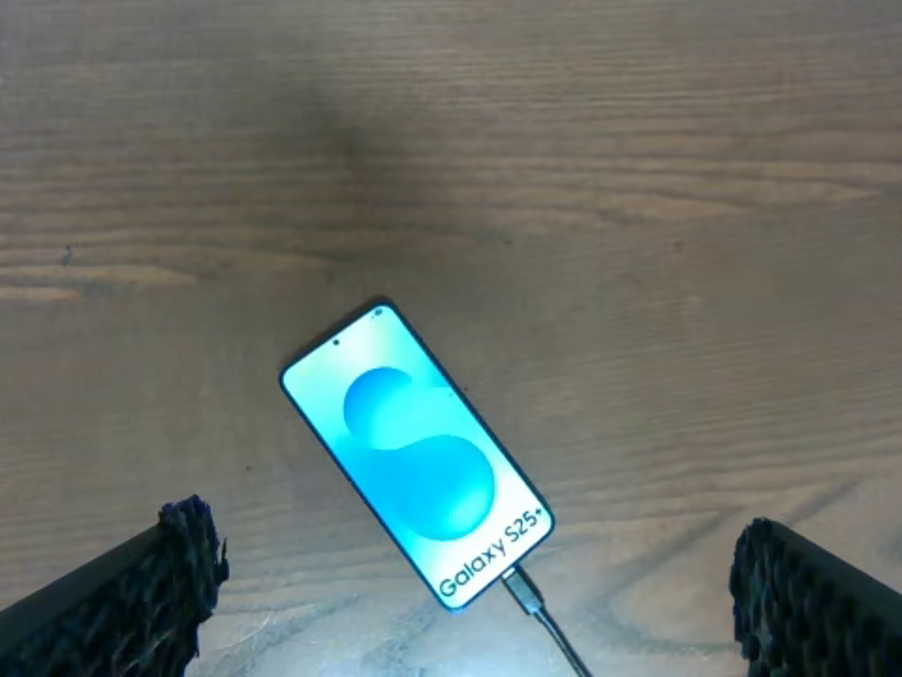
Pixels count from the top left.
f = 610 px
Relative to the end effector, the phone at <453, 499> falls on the left.
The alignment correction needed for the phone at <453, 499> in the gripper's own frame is 1.2 cm to the left and 14.4 cm down.
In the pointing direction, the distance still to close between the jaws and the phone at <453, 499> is 18.0 cm.
